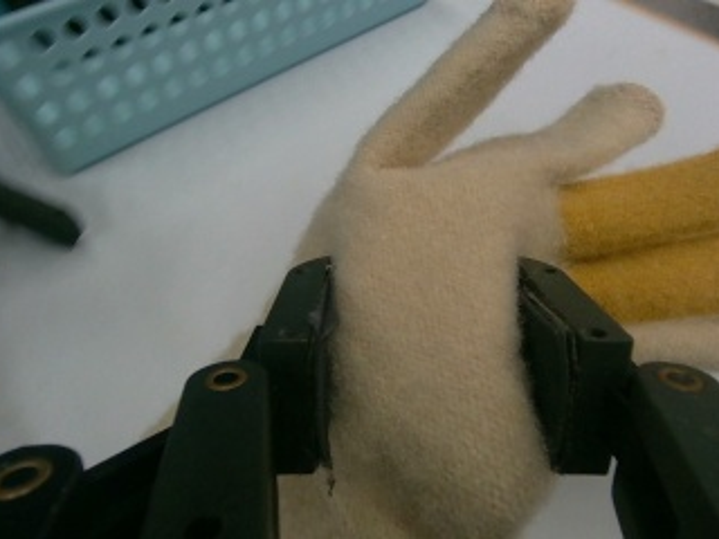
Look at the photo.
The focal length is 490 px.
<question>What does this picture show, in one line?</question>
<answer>A robot gripper with a cream knitted item between its jaws, over a white surface with a light blue basket nearby.</answer>
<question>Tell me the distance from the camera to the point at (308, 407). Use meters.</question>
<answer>~0.073 meters</answer>
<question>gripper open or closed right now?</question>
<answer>The jaws are apart, with soft fabric filling the gap between them.</answer>
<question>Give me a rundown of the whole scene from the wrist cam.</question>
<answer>Two dark gripper jaws are on either side of a cream, fuzzy fabric item with finger-like parts, and there is mustard-yellow fabric to its right. It's all over a white surface. A light blue perforated plastic basket sits at the upper left, and the end of a dark object pokes in at the left edge.</answer>
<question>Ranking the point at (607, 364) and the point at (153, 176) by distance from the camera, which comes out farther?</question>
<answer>the point at (153, 176)</answer>
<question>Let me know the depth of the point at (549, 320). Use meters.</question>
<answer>~0.078 meters</answer>
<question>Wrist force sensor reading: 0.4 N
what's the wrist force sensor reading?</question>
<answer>The wrist force sensor reads 0.4 N.</answer>
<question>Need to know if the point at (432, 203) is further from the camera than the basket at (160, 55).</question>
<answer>no</answer>
